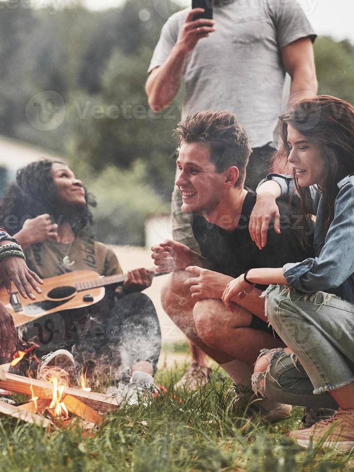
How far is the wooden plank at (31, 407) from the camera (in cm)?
347.9
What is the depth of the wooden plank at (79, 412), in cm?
340.2
